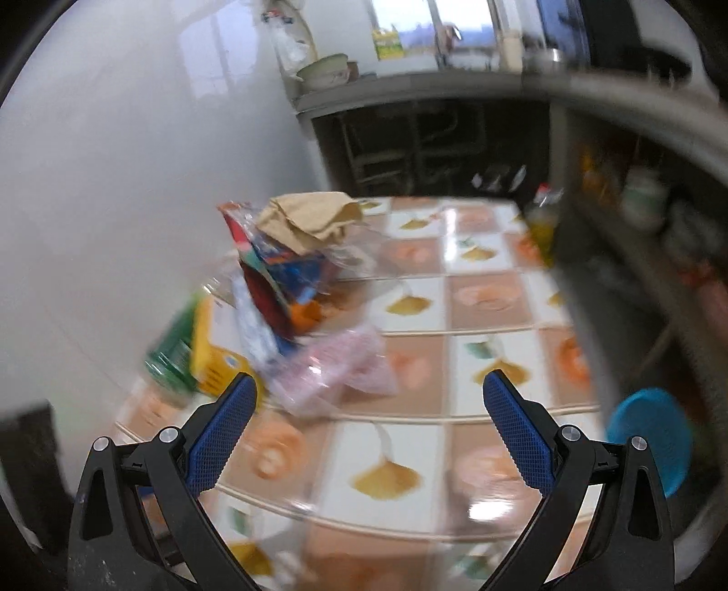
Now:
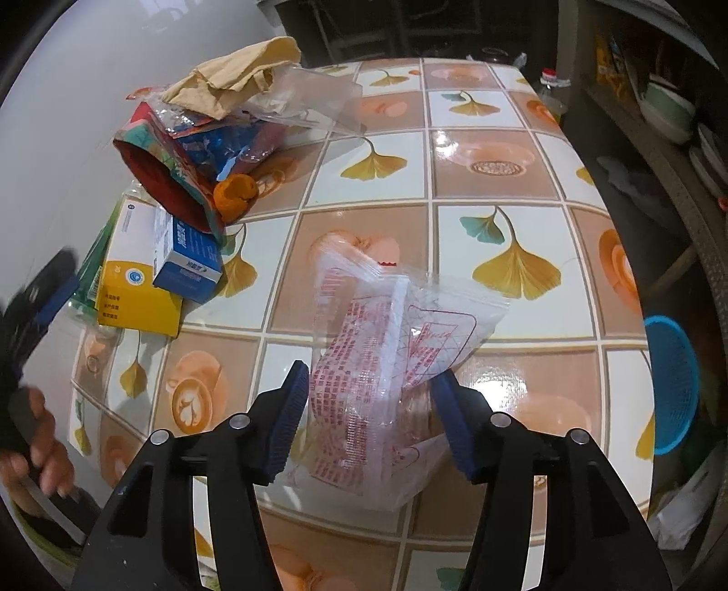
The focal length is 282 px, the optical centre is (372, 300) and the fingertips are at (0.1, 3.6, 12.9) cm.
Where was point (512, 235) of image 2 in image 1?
[498, 353]
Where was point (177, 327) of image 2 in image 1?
[259, 404]
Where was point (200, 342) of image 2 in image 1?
[281, 417]
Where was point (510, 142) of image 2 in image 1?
[502, 283]
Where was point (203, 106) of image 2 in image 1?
[287, 239]
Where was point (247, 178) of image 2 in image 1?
[316, 303]
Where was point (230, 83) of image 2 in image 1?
[315, 231]
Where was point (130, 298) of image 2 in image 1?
[226, 376]
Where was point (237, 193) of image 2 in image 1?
[310, 314]
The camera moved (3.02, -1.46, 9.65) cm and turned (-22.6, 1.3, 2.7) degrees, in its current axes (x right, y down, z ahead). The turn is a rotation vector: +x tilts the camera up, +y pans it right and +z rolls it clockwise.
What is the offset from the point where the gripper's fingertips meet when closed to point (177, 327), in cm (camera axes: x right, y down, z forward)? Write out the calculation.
Same point in image 1: (259, 404)
Lens distortion: too large to triangulate
Depth by eye ≈ 17.6 cm
Right of the camera ≈ -14.8 cm
Down from the camera ≈ 2.1 cm
From the fingertips = (right, down, depth) - fingertips = (-14.8, 2.1, 17.6) - (0.1, 3.6, 12.9) = (-14.9, -1.5, 4.7) cm
Between the fingers? no
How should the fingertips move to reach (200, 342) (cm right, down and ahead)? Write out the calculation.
Same point in image 1: (281, 417)
Lens distortion: too large to triangulate
Depth by eye ≈ 16.9 cm
Right of the camera ≈ -12.0 cm
Down from the camera ≈ 3.0 cm
From the fingertips = (right, down, depth) - fingertips = (-12.0, 3.0, 16.9) - (0.1, 3.6, 12.9) = (-12.1, -0.6, 4.0) cm
Between the fingers? no
